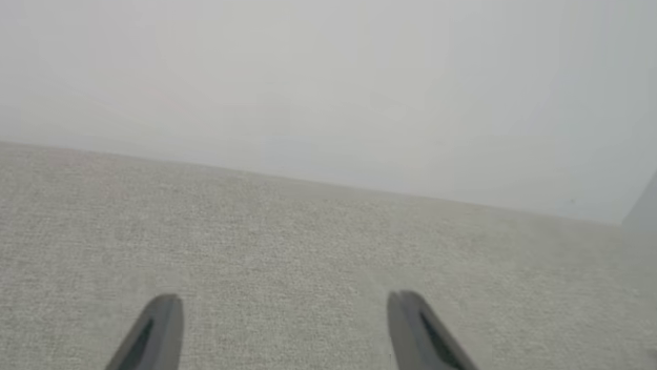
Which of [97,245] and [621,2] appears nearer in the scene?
[97,245]

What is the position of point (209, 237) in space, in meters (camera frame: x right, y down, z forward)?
(-0.071, 0.030, 0.298)

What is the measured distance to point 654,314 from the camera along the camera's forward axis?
0.322 metres

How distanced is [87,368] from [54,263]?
75mm

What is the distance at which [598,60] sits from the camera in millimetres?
650

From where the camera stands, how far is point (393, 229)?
346 millimetres

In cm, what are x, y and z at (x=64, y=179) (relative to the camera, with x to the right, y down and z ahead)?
(-17.4, -0.5, 32.6)

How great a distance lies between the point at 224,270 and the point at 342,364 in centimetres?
8.3

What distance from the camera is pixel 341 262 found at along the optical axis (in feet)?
0.988

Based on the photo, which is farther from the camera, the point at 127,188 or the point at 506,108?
the point at 506,108

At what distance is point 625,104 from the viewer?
2.278 feet

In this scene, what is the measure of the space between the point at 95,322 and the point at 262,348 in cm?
7.8

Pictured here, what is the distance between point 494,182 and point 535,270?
39.2cm

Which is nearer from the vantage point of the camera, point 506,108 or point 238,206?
point 238,206

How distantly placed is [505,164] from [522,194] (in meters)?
0.062

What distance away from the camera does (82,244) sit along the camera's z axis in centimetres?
27.1

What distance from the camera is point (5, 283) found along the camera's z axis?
235mm

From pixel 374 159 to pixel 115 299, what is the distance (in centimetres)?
45.2

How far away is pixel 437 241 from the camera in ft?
1.122

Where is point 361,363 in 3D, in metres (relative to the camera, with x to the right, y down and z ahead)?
(0.015, 0.083, 0.237)

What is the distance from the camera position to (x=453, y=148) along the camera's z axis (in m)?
0.671
